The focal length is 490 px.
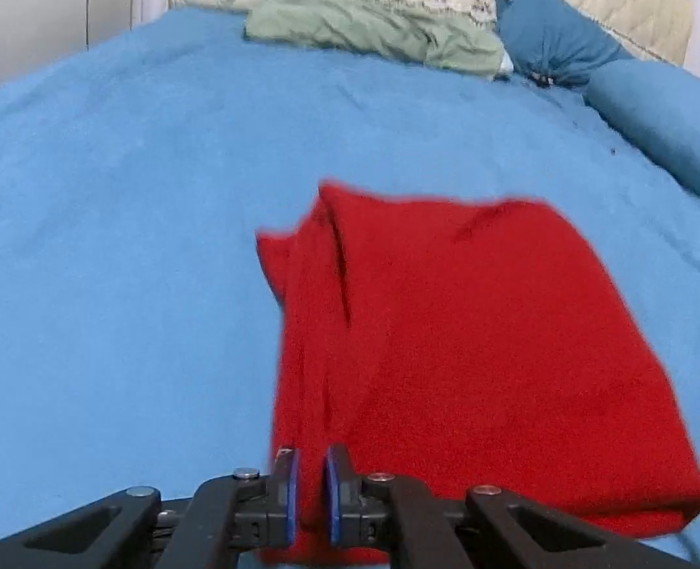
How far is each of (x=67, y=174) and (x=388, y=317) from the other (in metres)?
0.301

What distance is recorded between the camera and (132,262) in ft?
0.896

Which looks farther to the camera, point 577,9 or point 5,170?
point 577,9

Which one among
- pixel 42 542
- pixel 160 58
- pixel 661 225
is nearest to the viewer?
pixel 42 542

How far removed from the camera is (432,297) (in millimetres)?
258

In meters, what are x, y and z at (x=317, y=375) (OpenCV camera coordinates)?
(-0.014, 0.040, 0.209)

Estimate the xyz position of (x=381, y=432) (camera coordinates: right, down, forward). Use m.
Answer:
(0.013, 0.060, 0.190)

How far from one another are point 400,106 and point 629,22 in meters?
1.274

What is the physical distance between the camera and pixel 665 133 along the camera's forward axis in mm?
779

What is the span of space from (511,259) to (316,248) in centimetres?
12.1

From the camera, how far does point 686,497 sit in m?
0.168

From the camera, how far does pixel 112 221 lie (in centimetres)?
30.6

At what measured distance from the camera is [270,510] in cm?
9.5

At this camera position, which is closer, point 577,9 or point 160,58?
point 160,58

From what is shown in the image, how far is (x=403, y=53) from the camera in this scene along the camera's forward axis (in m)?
1.029

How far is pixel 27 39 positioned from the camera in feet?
2.407

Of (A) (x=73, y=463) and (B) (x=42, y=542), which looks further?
(A) (x=73, y=463)

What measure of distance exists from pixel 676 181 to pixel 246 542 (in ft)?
3.091

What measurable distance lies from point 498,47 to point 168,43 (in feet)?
2.470

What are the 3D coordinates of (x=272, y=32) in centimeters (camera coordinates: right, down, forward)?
(-16.2, -57.7, 98.1)

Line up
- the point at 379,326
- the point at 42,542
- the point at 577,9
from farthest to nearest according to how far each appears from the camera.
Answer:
the point at 577,9 → the point at 379,326 → the point at 42,542

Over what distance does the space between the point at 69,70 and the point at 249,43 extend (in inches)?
15.99

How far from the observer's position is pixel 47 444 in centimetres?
16.3
